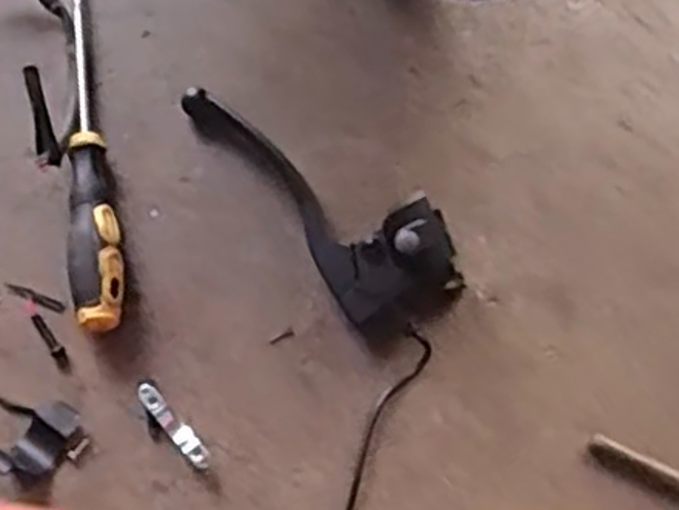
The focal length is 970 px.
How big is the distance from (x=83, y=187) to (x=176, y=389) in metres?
0.12

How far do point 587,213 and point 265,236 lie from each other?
7.10 inches

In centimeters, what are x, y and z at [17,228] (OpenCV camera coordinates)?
(-18.0, -1.5, 53.1)

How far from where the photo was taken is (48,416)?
489 millimetres

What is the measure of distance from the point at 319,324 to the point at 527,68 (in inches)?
7.99

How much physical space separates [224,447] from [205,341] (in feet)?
0.19

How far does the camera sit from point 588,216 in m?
0.55

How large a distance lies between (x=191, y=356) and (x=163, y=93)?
0.531 feet

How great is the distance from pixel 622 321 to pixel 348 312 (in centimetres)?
14.6

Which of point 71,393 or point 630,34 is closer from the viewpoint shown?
point 71,393

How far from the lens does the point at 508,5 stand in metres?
0.60

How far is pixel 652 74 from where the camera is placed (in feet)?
1.92

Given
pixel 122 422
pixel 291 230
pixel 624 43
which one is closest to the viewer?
pixel 122 422

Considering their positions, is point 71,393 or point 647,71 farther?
point 647,71

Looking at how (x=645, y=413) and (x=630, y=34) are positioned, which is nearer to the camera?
(x=645, y=413)

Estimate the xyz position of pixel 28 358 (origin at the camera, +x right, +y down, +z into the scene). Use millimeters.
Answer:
(-165, 55, 504)

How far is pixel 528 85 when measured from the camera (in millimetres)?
581

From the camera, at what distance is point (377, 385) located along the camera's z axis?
0.50 meters

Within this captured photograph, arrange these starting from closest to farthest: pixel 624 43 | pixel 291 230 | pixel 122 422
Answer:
pixel 122 422 < pixel 291 230 < pixel 624 43

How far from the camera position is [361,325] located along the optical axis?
0.51 m

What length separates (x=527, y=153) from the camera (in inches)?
22.26

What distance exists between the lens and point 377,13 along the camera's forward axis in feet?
1.93

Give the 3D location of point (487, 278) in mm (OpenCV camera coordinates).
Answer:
(79, 13, 529)
